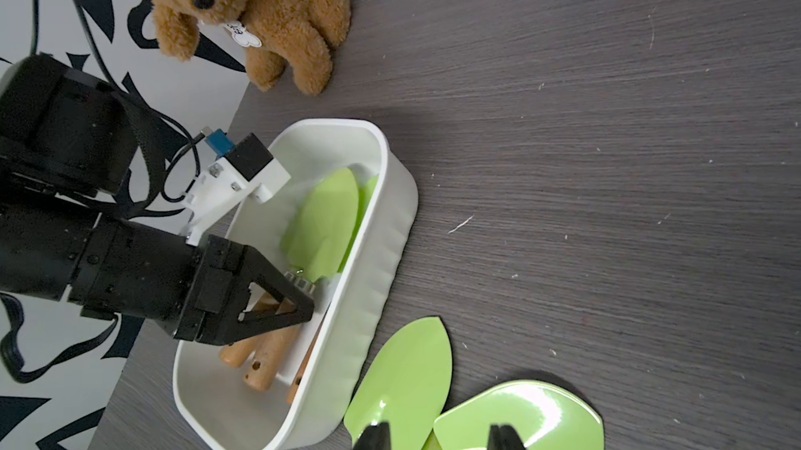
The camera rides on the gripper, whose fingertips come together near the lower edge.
**how far the white storage box at [245, 422] from gripper fingers**
28.5 cm

